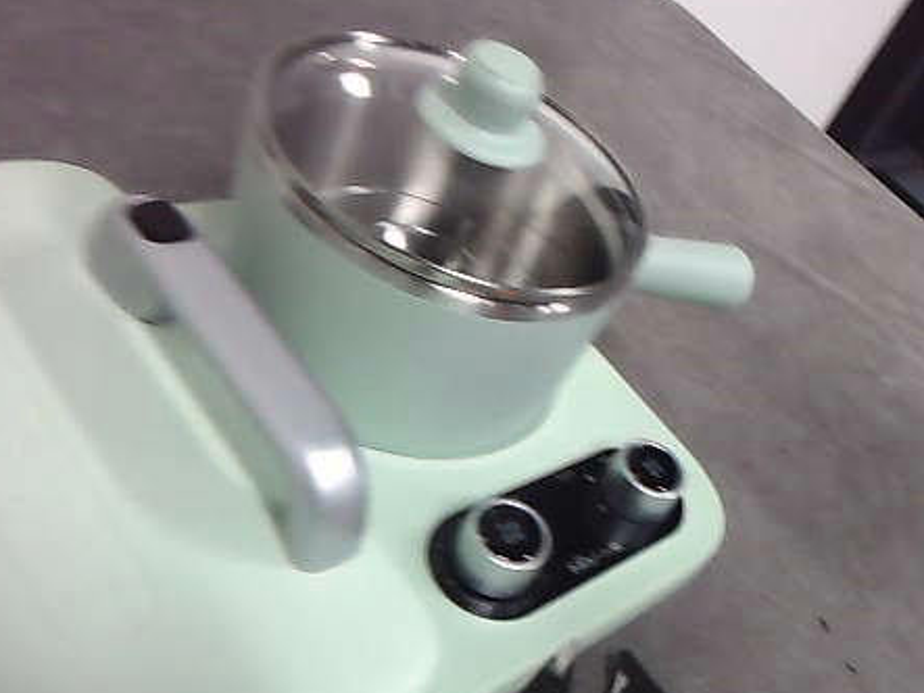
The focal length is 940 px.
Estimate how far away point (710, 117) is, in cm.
86.6
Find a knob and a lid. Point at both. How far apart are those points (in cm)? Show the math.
Knob: pixel (503, 539), depth ≈ 35.1 cm
Lid: pixel (430, 155), depth ≈ 35.6 cm
Difference across the image ≈ 14.6 cm
Depth difference = 35.6 - 35.1 = 0.5 cm
Straight-line distance = √(difference across the image² + depth difference²) = √(14.6² + 0.5²) = 14.6 cm
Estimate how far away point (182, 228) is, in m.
0.304
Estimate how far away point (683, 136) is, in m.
0.818
